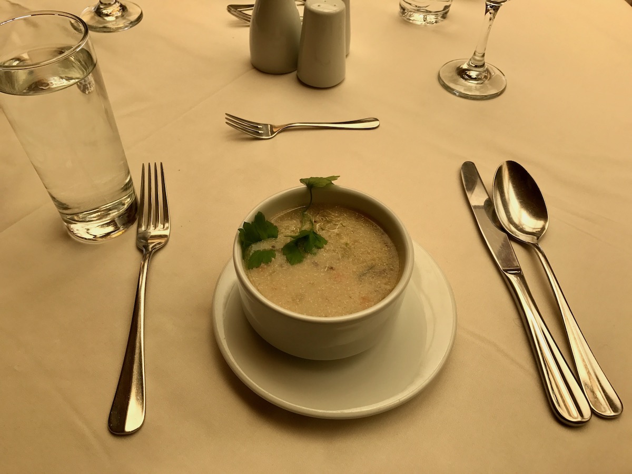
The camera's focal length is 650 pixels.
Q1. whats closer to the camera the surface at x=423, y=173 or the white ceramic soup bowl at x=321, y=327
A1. The white ceramic soup bowl at x=321, y=327.

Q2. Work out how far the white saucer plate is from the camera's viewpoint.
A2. 381 millimetres, roughly.

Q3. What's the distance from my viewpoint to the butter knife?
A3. Close to 424 millimetres.

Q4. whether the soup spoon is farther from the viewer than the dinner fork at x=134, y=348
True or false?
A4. true

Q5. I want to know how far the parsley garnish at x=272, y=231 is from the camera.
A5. That's 405 millimetres.

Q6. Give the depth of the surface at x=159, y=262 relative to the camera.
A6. 457 millimetres or so.

